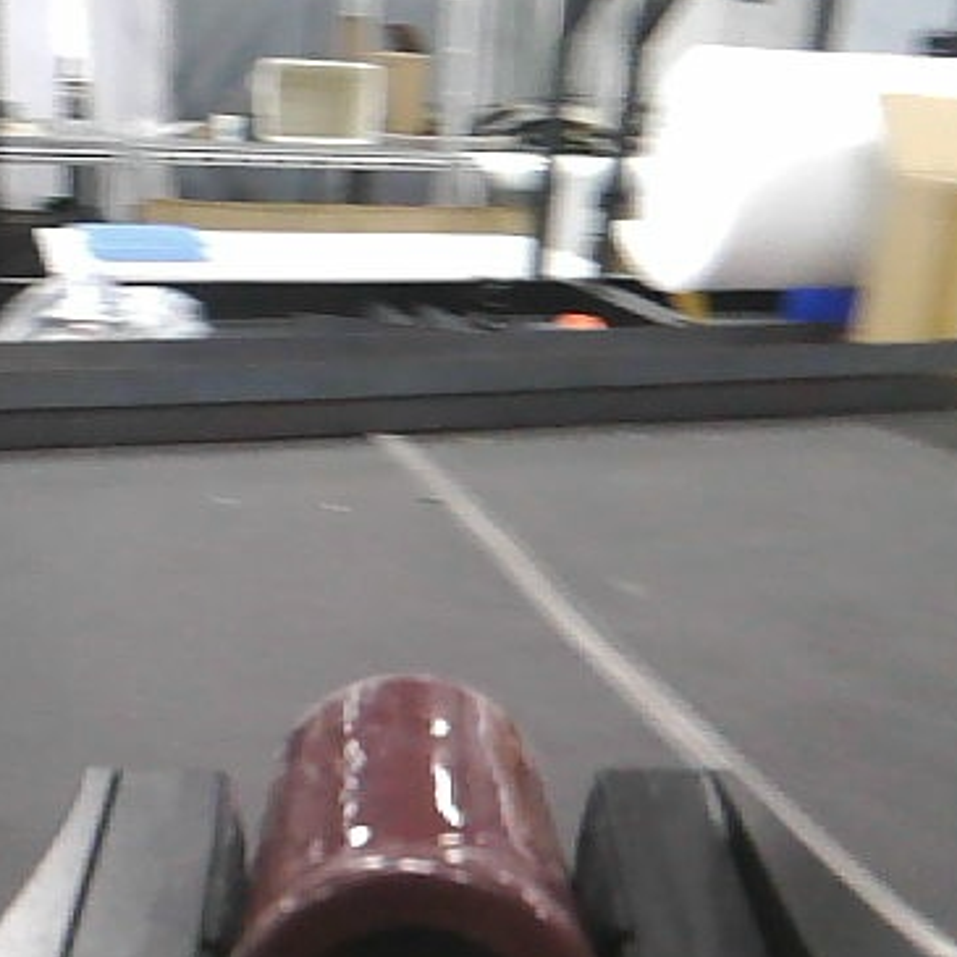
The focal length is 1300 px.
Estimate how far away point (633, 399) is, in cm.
137.6
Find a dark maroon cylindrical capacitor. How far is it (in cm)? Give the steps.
Location: (405, 842)
Opposite edges: (239, 929), (585, 929)
Span in the image = 585 - 239 = 346 px
Physical span ~ 2.5 cm
Distance from the camera = focal length * physical span / span in the image = 1300 * 2.5 / 346 = 9.4 cm
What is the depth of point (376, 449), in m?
1.256
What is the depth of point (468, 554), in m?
1.020
